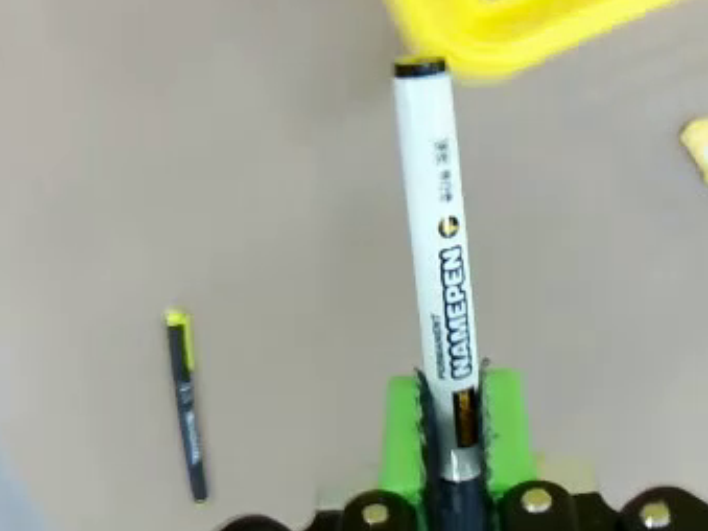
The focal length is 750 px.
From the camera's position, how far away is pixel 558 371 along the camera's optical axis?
0.466 m

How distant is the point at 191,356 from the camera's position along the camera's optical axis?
1.602 ft

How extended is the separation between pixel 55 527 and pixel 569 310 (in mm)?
411

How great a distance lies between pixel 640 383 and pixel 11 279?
431mm

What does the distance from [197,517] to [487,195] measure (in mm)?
301

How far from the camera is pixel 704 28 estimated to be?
41.7 cm

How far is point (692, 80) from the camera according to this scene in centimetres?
42.4

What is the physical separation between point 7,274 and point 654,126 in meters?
0.442

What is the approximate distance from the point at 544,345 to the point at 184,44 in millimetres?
295

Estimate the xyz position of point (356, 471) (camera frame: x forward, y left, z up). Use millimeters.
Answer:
(493, 0, -138)

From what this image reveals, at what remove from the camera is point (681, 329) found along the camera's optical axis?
1.485 ft

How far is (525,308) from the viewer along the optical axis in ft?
1.510

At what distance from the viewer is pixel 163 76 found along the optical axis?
0.456 meters

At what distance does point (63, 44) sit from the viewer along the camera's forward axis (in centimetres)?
45.8

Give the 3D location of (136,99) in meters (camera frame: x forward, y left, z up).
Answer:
(0.460, 0.140, 0.104)

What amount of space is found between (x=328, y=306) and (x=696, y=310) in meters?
0.236

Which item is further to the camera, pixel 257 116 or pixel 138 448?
pixel 138 448

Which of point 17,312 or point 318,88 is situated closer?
point 318,88

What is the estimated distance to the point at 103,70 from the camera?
45.9cm

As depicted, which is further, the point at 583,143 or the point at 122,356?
the point at 122,356

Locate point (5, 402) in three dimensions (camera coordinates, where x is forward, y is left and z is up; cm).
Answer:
(51.2, 25.8, -10.3)
